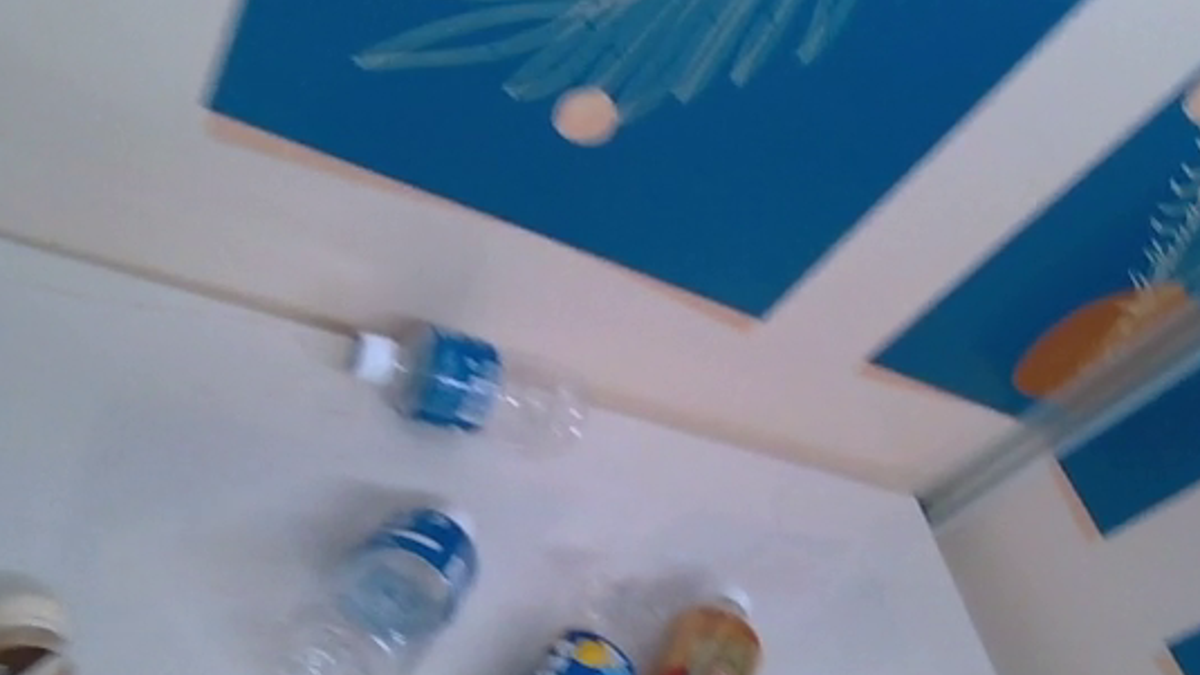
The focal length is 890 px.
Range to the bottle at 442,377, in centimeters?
55.4cm

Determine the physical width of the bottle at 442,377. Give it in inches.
2.4in

